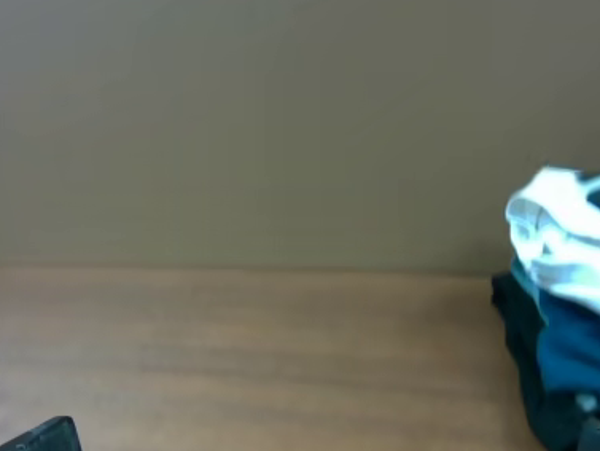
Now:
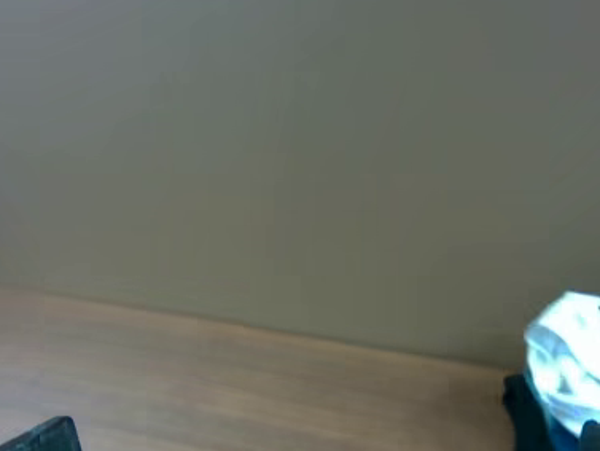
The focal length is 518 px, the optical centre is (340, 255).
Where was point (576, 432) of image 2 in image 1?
[565, 293]
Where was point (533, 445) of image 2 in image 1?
[524, 324]
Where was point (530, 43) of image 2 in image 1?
out of view
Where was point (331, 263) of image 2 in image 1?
[306, 190]
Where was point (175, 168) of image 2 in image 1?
[136, 112]
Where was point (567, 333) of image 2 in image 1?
[546, 200]
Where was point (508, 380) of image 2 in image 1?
[496, 280]
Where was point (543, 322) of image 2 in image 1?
[522, 195]
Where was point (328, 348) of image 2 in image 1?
[314, 278]
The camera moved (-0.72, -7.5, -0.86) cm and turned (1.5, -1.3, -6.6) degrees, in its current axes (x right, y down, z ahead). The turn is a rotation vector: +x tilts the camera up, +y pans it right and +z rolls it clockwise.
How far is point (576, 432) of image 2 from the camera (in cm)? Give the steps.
Same point in image 1: (565, 293)
Lens distortion: small
Corrected for the turn = (565, 293) rotated by (-1.5, 1.3, 6.6) degrees = (573, 334)
Disparity in y = 334 - 432 = -98 px
Pixels from centre = 334 - 255 = 79 px
Depth = (focal length × move down - pixels from centre × move ahead) / disparity = (518 × (-7.5) - 79 × (-0.86)) / (-98) = (-3885 - (-67.94)) / (-98) = -3817.06 / (-98) = 38.9 cm
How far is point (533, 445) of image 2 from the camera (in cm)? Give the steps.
Same point in image 1: (524, 324)
Lens distortion: small
Corrected for the turn = (524, 324) rotated by (-1.5, 1.3, 6.6) degrees = (528, 360)
Disparity in y = 360 - 445 = -85 px
Pixels from centre = 360 - 255 = 105 px
Depth = (focal length × move down - pixels from centre × move ahead) / disparity = (518 × (-7.5) - 105 × (-0.86)) / (-85) = (-3885 - (-90.3)) / (-85) = -3794.7 / (-85) = 44.6 cm
